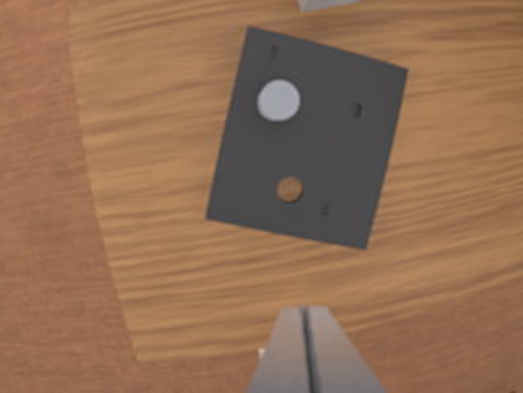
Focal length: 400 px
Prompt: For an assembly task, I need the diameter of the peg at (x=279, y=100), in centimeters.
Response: approximately 3 centimetres

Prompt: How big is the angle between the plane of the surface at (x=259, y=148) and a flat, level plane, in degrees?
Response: approximately 0 deg

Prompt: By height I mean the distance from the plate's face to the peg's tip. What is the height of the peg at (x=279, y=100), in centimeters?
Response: approximately 5 centimetres

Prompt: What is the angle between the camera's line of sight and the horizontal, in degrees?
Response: approximately 79 deg

